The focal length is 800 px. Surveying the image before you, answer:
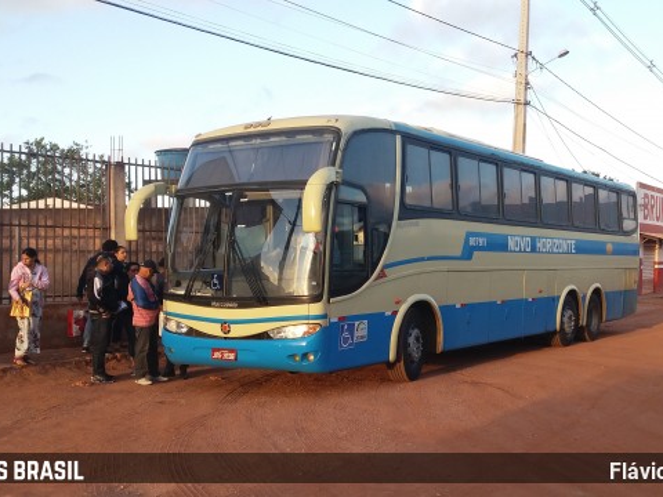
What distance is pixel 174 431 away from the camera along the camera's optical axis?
7971mm

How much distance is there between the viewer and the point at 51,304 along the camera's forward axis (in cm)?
1324

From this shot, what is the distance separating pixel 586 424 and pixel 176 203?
5.68 meters

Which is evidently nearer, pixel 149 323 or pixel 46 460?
pixel 46 460

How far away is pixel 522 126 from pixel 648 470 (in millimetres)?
18161

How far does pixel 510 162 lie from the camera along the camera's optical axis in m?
13.9

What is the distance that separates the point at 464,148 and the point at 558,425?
5.31m

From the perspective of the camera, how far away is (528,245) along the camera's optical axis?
14.4 metres

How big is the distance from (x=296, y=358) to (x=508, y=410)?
8.23 ft

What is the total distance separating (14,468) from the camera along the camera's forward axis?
674cm

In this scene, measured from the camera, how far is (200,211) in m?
9.96

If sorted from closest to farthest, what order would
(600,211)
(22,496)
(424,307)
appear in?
(22,496)
(424,307)
(600,211)

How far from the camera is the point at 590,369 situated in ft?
40.4

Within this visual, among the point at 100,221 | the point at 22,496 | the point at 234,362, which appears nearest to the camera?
the point at 22,496

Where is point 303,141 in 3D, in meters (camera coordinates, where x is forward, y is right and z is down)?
(9.77, -0.35, -1.31)

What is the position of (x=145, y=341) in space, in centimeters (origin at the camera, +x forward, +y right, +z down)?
(1077, -252, 127)

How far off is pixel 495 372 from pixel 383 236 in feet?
10.8

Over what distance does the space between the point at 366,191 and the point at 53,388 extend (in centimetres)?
485

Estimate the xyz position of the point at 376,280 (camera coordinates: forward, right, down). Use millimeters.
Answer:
(10169, 571, 414)

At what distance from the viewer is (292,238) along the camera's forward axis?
365 inches

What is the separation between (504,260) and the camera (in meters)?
13.5

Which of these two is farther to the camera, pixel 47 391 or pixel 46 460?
pixel 47 391

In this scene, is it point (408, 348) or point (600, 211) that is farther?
point (600, 211)
